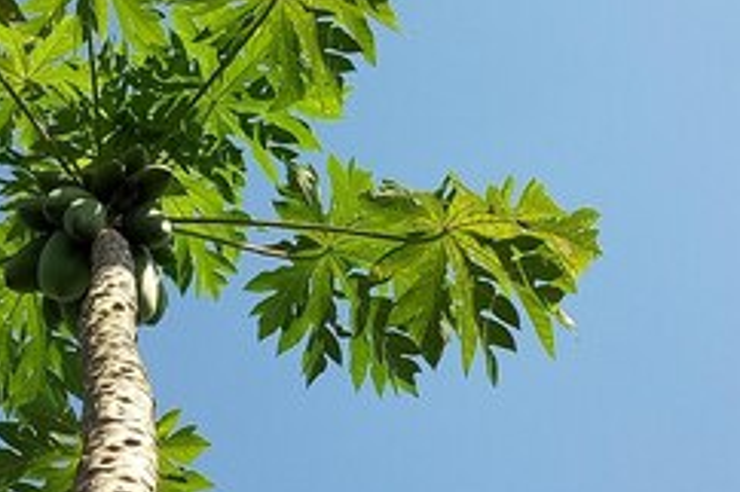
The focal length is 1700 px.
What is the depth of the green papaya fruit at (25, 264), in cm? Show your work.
Edge pixels: (35, 237), (23, 293)
Real span ≈ 21.4 cm
Span in pixels = √((35 − 23)² + (293 − 237)²) = 57 px
Depth = focal length × real span / span in pixels = 1700 × 21.4 / 57 = 638.2 cm
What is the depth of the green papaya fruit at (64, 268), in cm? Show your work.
Edge pixels: (61, 232), (61, 303)
Real span ≈ 25.8 cm
Span in pixels = 303 − 232 = 71 px
Depth = focal length × real span / span in pixels = 1700 × 25.8 / 71 = 617.7 cm
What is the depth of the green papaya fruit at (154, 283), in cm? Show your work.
Edge pixels: (146, 250), (151, 326)
Real span ≈ 28.2 cm
Span in pixels = √((151 − 146)² + (326 − 250)²) = 76 px
Depth = focal length × real span / span in pixels = 1700 × 28.2 / 76 = 630.8 cm
